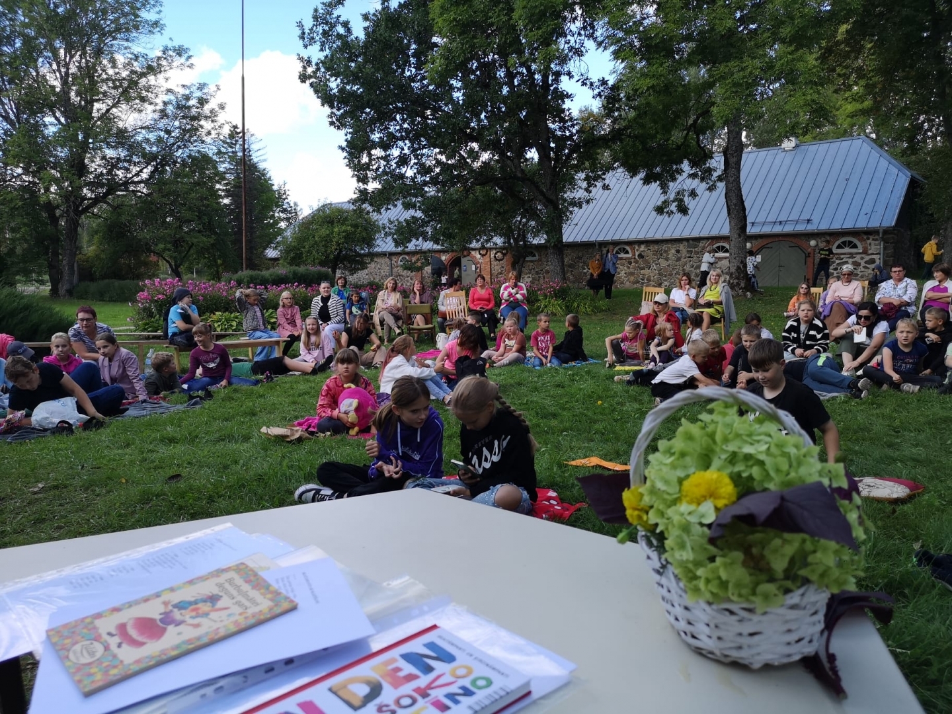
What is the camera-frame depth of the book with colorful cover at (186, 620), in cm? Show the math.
Opposite edges: (63, 664), (266, 579)
Real span across the line of sight ≈ 34.9 cm
Apparent span = √((266 − 63)² + (664 − 579)²) = 220 px
Focal length ≈ 650 px
Distance from the camera = focal length × real span / apparent span = 650 × 34.9 / 220 = 103.1 cm
